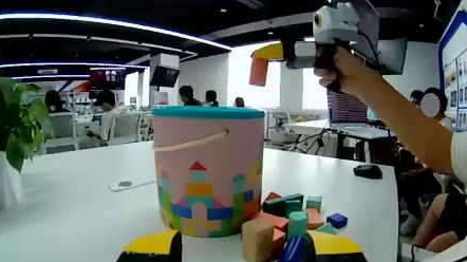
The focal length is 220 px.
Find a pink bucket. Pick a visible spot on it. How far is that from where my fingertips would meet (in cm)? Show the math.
Where the fingertips would meet: pixel (232, 222), depth: about 12.4 cm
Pink bucket: pixel (208, 149), depth: about 30.8 cm
Forward = object depth - fingertip depth = 30.8 - 12.4 = 18.4 cm
Right of the fingertips: about -3.7 cm
Down from the fingertips: about -3.3 cm
Straight-line distance = sqrt(forward^2 + right^2 + down^2) = sqrt(18.4^2 + (-3.7)^2 + (-3.3)^2) = 19.1 cm
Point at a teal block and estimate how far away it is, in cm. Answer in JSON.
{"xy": [314, 202], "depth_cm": 40.3}
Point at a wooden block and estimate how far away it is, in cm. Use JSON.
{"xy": [258, 229], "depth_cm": 25.5}
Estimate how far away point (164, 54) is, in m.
5.639
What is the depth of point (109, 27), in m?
4.056
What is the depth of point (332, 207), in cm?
43.1
